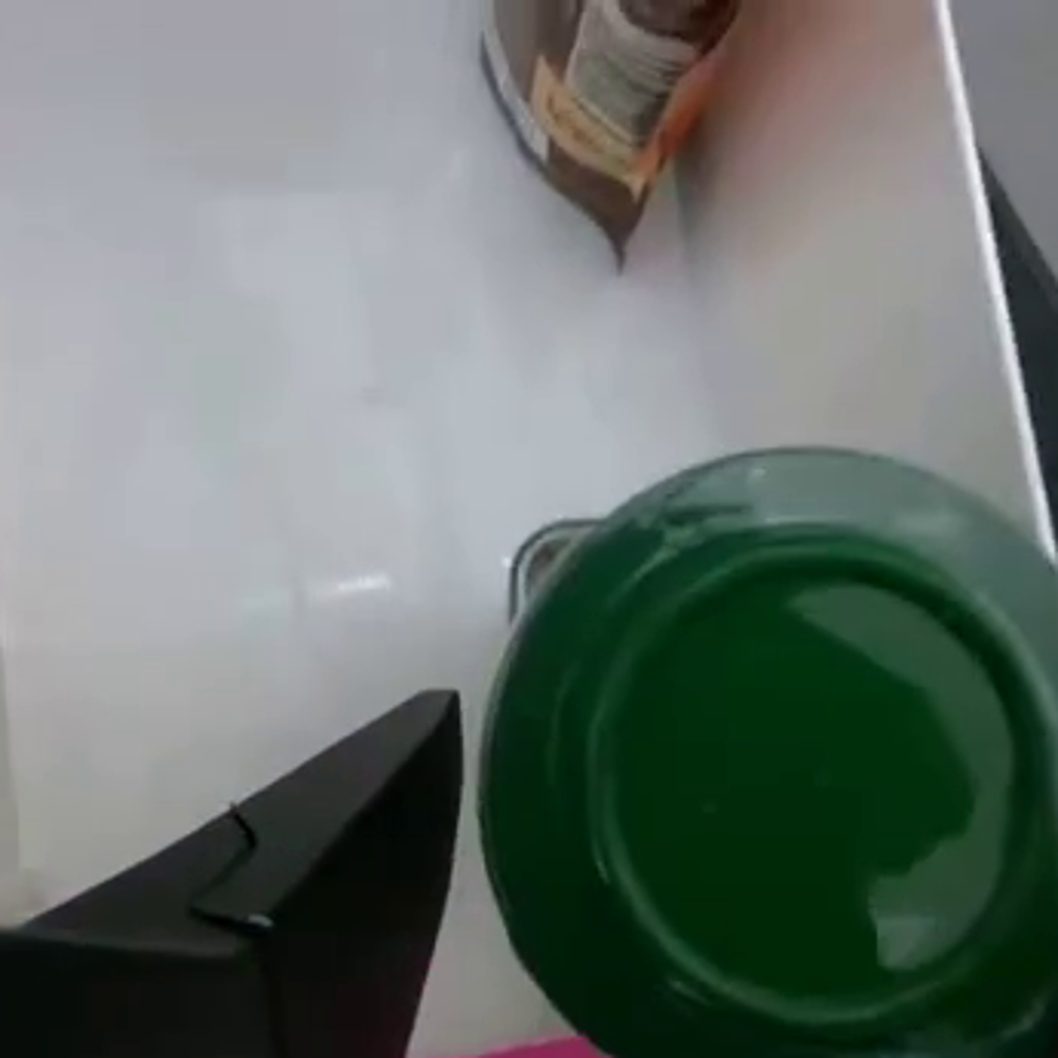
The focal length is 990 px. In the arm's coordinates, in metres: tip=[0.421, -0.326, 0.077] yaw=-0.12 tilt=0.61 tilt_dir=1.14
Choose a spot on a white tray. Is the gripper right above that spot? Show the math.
White tray: at (154, 461)
Spot straight below the gripper: (683, 725)
Error right in the picture: about -0.071 m
Error up in the picture: about 0.045 m
Picture right, in the arm's axes = (cos(yaw), sin(yaw)) = (cos(-0.12), sin(-0.12)) = (0.993, -0.120)
Picture up, in the arm's axes = (-sin(yaw), cos(yaw)) = (0.120, 0.993)
Move = error right * picture right + error up * picture up = -0.071 * (0.993, -0.120) + 0.045 * (0.120, 0.993) = (-0.065, 0.053) m
New position = tip + move = (0.421, -0.326) + (-0.065, 0.053) = (0.356, -0.273) m
Distance to move = sqrt((-0.065)^2 + 0.053^2) = 0.084 m
Lined up (within 0.02 m)? 0.084 >= 0.02, so no
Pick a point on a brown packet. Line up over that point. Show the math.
Brown packet: at (599, 90)
Spot straight below the gripper: (683, 725)
Error right in the picture: about -0.007 m
Error up in the picture: about 0.089 m
Picture right, in the arm's axes = (cos(yaw), sin(yaw)) = (cos(-0.12), sin(-0.12)) = (0.993, -0.120)
Picture up, in the arm's axes = (-sin(yaw), cos(yaw)) = (0.120, 0.993)
Move = error right * picture right + error up * picture up = -0.007 * (0.993, -0.120) + 0.089 * (0.120, 0.993) = (0.004, 0.089) m
New position = tip + move = (0.421, -0.326) + (0.004, 0.089) = (0.425, -0.237) m
Distance to move = sqrt(0.004^2 + 0.089^2) = 0.089 m
Lined up before the move (within 0.02 m)? 0.089 >= 0.02, so no
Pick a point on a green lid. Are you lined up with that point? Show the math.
Green lid: at (811, 801)
Spot straight below the gripper: (683, 725)
Error right in the picture: about -0.006 m (measured parallel to the ground, though from here the point appears right of the landing spot)
Error up in the picture: about -0.007 m
Picture right, in the arm's axes = (cos(yaw), sin(yaw)) = (cos(-0.12), sin(-0.12)) = (0.993, -0.120)
Picture up, in the arm's axes = (-sin(yaw), cos(yaw)) = (0.120, 0.993)
Move = error right * picture right + error up * picture up = -0.006 * (0.993, -0.120) + (-0.007) * (0.120, 0.993) = (-0.007, -0.006) m
New position = tip + move = (0.421, -0.326) + (-0.007, -0.006) = (0.414, -0.332) m
Distance to move = sqrt((-0.007)^2 + (-0.006)^2) = 0.009 m
Lined up (within 0.02 m)? 0.009 < 0.02, so yes
